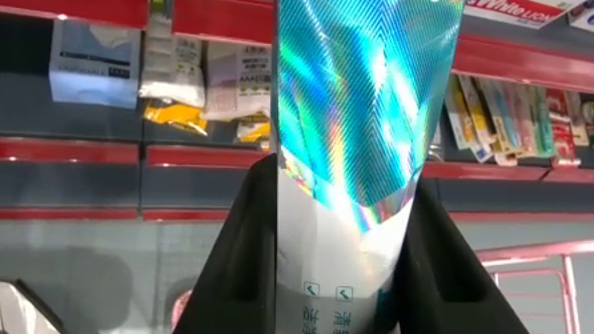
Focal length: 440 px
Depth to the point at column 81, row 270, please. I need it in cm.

105.7 centimeters

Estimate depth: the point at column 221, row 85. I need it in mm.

695 millimeters

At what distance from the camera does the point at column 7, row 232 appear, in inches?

40.2 inches

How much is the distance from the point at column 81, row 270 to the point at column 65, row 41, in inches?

25.2 inches

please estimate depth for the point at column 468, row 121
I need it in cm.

88.1 centimeters

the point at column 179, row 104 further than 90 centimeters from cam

no

